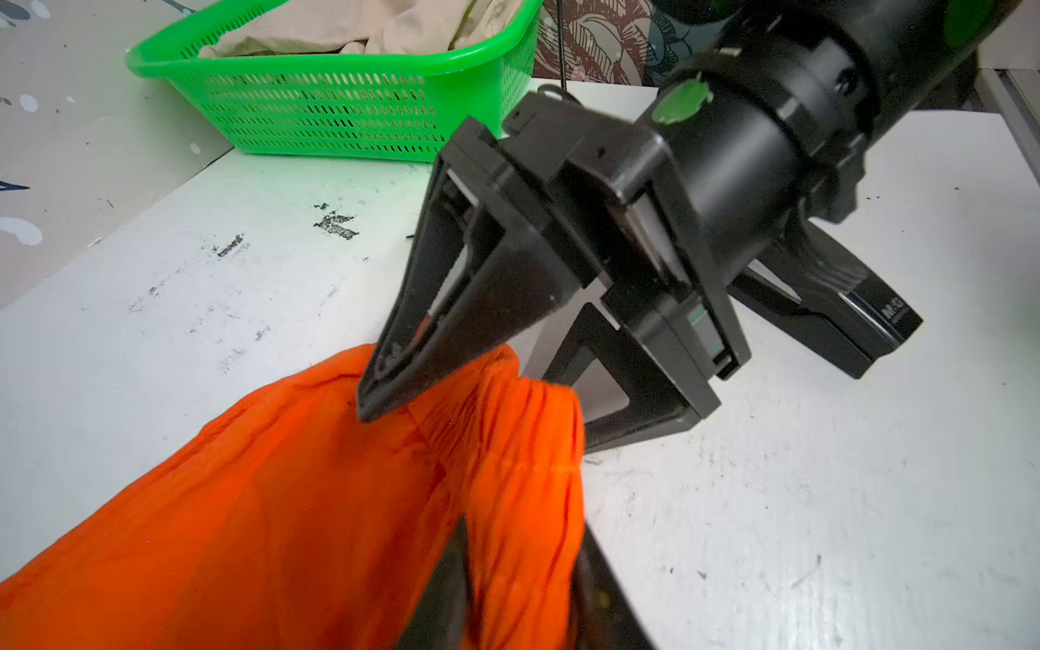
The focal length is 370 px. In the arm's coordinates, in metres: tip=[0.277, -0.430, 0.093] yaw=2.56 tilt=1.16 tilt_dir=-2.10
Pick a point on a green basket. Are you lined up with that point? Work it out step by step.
Green basket: at (337, 112)
Going straight down, the gripper lands at: (514, 528)
Gap right in the image ~ -0.157 m
Gap up in the image ~ 0.310 m
Image right, in the arm's axes = (cos(yaw), sin(yaw)) = (cos(2.56), sin(2.56)) = (-0.836, 0.549)
Image up, in the arm's axes = (-sin(yaw), cos(yaw)) = (-0.549, -0.836)
Move = gap right * image right + gap up * image up = -0.157 * (-0.836, 0.549) + 0.310 * (-0.549, -0.836) = (-0.039, -0.345) m
Goal = tip + move = (0.277, -0.430) + (-0.039, -0.345) = (0.238, -0.775) m
Distance to move = sqrt((-0.039)**2 + (-0.345)**2) = 0.347 m
Lined up (within 0.02 m)? 0.347 >= 0.02, so no
